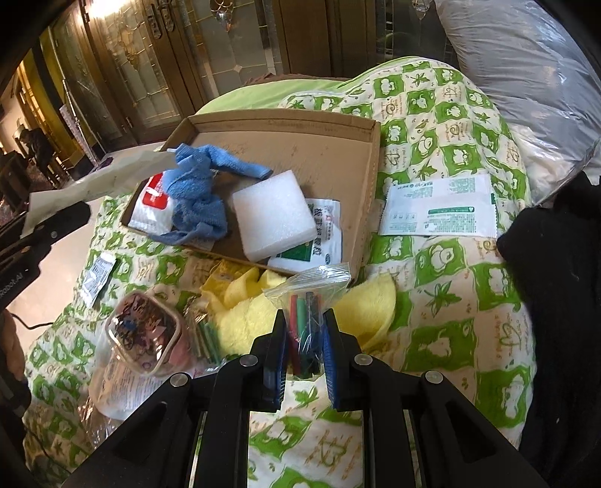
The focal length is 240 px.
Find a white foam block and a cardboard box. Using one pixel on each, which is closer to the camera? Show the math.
White foam block: pixel (274, 217), depth ≈ 21.9 cm
Cardboard box: pixel (330, 151), depth ≈ 28.2 cm
Comparison: 21.9 < 28.2
Closer to the camera: white foam block
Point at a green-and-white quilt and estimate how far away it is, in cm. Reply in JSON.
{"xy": [462, 322], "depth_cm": 12.4}
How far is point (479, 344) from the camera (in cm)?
10.6
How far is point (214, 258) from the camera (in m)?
0.240
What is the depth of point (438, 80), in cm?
21.7
